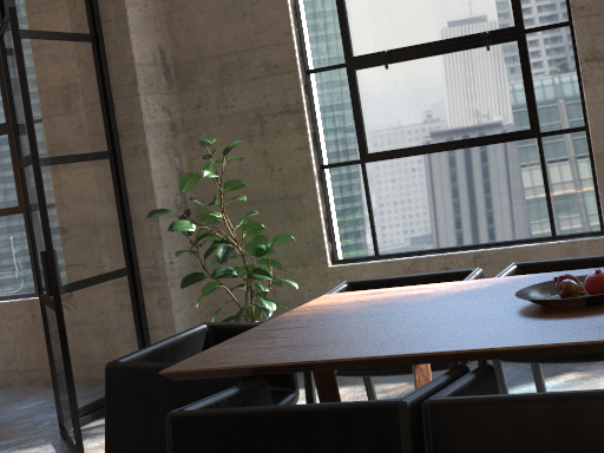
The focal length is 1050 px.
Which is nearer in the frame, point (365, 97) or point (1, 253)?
point (365, 97)

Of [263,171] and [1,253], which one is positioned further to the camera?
[1,253]

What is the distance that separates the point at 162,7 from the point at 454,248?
256 centimetres

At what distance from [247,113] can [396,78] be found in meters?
1.05

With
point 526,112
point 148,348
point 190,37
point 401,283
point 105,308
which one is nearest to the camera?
point 148,348

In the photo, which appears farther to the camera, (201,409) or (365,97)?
(365,97)

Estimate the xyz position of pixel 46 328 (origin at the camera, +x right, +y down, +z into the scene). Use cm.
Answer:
(-144, 57, 606)

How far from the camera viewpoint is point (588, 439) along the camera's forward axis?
7.71 feet

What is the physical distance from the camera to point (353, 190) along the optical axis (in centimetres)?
673

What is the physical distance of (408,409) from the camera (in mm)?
2560

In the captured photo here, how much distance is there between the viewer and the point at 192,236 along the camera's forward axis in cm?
711

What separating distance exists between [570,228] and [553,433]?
3941 millimetres

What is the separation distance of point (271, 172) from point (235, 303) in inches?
36.8

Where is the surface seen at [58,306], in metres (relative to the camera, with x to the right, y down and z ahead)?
(-1.21, 0.39, 5.33)

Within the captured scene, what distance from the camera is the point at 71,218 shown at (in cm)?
638

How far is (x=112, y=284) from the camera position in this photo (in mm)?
6676

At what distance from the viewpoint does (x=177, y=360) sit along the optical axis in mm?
4144

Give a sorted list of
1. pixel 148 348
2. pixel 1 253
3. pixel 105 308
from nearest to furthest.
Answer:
pixel 148 348, pixel 105 308, pixel 1 253

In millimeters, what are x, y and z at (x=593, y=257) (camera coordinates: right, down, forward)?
(1261, 136, 4476)

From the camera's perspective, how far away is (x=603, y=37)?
5.87 metres

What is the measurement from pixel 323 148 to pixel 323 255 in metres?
0.69

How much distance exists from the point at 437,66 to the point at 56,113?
2.33m

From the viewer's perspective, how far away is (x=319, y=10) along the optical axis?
667cm
